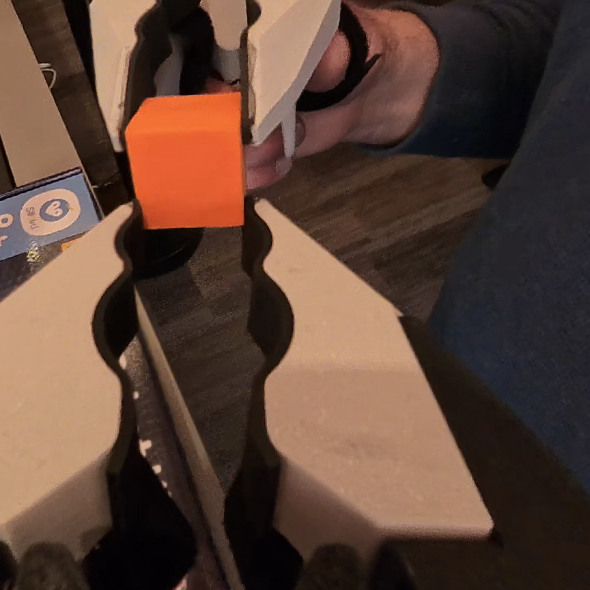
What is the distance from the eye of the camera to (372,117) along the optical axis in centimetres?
30.1

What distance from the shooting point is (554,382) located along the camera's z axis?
0.805ft

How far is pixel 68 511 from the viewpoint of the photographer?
2.54 inches

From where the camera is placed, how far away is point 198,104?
0.129m

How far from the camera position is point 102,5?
0.148m

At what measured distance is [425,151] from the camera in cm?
35.4

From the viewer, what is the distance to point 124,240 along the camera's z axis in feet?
0.364

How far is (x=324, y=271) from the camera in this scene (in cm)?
10.8

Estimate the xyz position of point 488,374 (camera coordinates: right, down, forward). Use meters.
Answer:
(0.085, 0.035, 0.281)

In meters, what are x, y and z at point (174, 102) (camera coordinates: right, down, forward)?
(-0.031, -0.048, 0.130)

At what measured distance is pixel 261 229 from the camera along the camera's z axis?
12.0 centimetres
